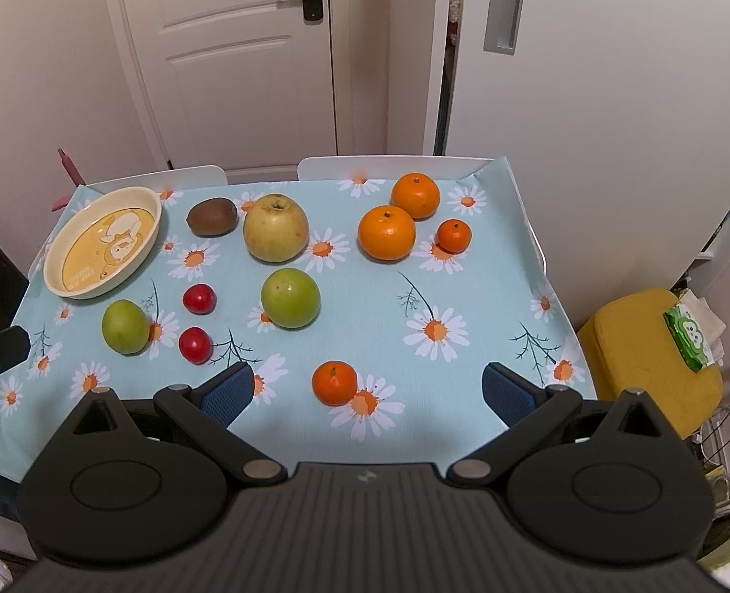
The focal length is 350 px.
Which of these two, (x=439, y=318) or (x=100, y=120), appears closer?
(x=439, y=318)

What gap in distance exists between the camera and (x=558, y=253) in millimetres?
710

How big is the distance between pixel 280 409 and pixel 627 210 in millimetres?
763

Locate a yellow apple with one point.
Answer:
(275,227)

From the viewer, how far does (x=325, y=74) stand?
1.10m

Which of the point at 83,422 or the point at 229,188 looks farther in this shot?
the point at 229,188

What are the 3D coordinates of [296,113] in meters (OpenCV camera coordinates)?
(-0.265, -0.696, 1.221)

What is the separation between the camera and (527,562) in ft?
0.11

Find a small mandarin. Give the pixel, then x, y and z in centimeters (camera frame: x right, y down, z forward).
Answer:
(454, 236), at (9.7, -6.5, 37.4)

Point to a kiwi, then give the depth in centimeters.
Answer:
(212, 218), 39.2 centimeters

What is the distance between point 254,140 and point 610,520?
1.52 metres

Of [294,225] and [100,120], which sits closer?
[294,225]

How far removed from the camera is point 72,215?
403 millimetres

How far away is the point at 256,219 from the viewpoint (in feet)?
1.13

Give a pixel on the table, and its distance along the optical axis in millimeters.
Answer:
(456, 293), 359 millimeters

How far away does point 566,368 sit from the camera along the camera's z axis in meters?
0.30

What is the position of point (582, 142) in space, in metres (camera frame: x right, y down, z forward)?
(0.368, -0.255, 0.480)

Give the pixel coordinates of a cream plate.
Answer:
[54,274]

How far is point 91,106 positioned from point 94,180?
0.27 metres

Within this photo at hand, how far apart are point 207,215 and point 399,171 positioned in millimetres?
254

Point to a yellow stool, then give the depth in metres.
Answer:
(648,355), 0.642 metres

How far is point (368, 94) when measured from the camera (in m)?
1.17

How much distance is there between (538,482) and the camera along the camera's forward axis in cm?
5.0
